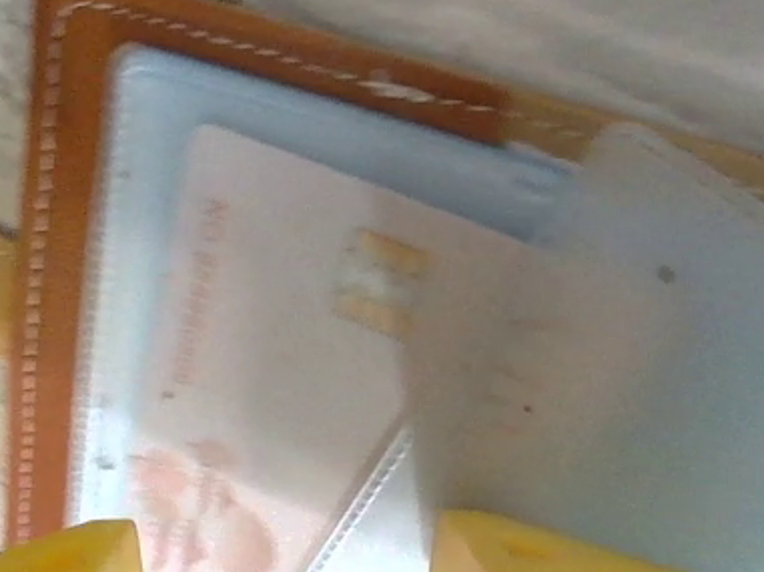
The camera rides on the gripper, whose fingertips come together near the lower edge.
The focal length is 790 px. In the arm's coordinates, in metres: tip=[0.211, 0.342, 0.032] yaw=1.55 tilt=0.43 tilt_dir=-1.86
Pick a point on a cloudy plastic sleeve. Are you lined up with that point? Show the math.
Cloudy plastic sleeve: pixel (640, 358)
Going straight down, the gripper lands at: (323, 499)
Offset right in the image ~ 0.034 m
Offset up in the image ~ 0.028 m
Image right, in the arm's axes = (cos(yaw), sin(yaw)) = (cos(1.55), sin(1.55)) = (0.021, 1.000)
Image up, in the arm's axes = (-sin(yaw), cos(yaw)) = (-1.000, 0.021)
Move = offset right * image right + offset up * image up = 0.034 * (0.021, 1.000) + 0.028 * (-1.000, 0.021) = (-0.027, 0.035) m
Goal = tip + move = (0.211, 0.342) + (-0.027, 0.035) = (0.184, 0.377) m
Length of the move = sqrt((-0.027)**2 + 0.035**2) = 0.044 m
Lined up (within 0.02 m)? 0.044 >= 0.02, so no
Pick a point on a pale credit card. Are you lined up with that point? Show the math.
Pale credit card: pixel (259, 376)
Going straight down, the gripper lands at: (323, 499)
Offset right in the image ~ -0.008 m
Offset up in the image ~ 0.017 m
Image right, in the arm's axes = (cos(yaw), sin(yaw)) = (cos(1.55), sin(1.55)) = (0.021, 1.000)
Image up, in the arm's axes = (-sin(yaw), cos(yaw)) = (-1.000, 0.021)
Move = offset right * image right + offset up * image up = -0.008 * (0.021, 1.000) + 0.017 * (-1.000, 0.021) = (-0.017, -0.008) m
Goal = tip + move = (0.211, 0.342) + (-0.017, -0.008) = (0.194, 0.334) m
Length of the move = sqrt((-0.017)**2 + (-0.008)**2) = 0.019 m
Lined up (within 0.02 m)? 0.019 < 0.02, so yes
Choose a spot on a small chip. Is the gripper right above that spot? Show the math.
Small chip: pixel (377, 277)
Going straight down, the gripper lands at: (323, 499)
Offset right in the image ~ 0.006 m
Offset up in the image ~ 0.032 m
Image right, in the arm's axes = (cos(yaw), sin(yaw)) = (cos(1.55), sin(1.55)) = (0.021, 1.000)
Image up, in the arm's axes = (-sin(yaw), cos(yaw)) = (-1.000, 0.021)
Move = offset right * image right + offset up * image up = 0.006 * (0.021, 1.000) + 0.032 * (-1.000, 0.021) = (-0.032, 0.007) m
Goal = tip + move = (0.211, 0.342) + (-0.032, 0.007) = (0.179, 0.349) m
Length of the move = sqrt((-0.032)**2 + 0.007**2) = 0.033 m
Lined up (within 0.02 m)? 0.033 >= 0.02, so no
